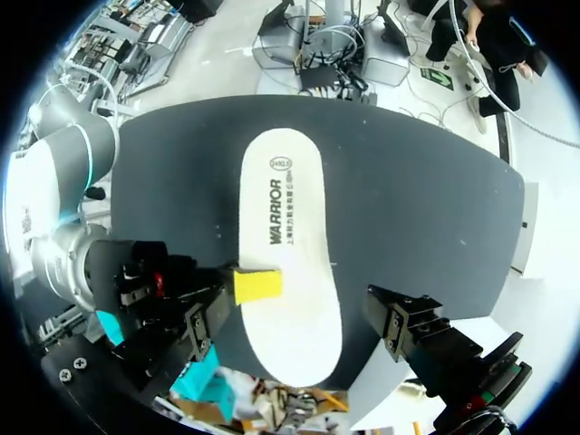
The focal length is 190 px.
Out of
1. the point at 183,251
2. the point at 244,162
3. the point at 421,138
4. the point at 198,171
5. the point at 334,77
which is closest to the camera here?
the point at 244,162

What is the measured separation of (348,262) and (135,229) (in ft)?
1.705

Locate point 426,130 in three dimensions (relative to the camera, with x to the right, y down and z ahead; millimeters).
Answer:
(232, -163, 253)

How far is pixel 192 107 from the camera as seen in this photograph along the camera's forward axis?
304 mm

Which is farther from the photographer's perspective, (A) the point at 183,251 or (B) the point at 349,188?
(A) the point at 183,251

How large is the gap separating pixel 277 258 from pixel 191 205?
0.902 feet

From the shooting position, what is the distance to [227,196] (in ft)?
1.057

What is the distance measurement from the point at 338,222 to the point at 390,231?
91 mm

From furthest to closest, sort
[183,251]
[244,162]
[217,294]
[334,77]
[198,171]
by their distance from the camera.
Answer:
[334,77] → [183,251] → [198,171] → [244,162] → [217,294]

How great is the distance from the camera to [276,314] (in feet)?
0.476

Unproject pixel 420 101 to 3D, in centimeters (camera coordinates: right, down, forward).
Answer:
(77.1, -75.1, 81.3)

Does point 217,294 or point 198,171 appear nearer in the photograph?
point 217,294

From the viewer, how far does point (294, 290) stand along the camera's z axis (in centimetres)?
14.8

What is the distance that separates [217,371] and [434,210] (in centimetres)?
189.4

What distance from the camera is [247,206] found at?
0.146m

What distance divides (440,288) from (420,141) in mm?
290

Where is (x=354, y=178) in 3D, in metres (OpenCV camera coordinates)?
(0.093, -0.069, 0.288)

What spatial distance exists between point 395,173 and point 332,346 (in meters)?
0.267

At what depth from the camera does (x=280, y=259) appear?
14.8 cm

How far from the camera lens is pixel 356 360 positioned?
350mm

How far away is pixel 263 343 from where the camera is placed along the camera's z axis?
142 mm

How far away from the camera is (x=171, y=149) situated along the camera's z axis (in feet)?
1.065
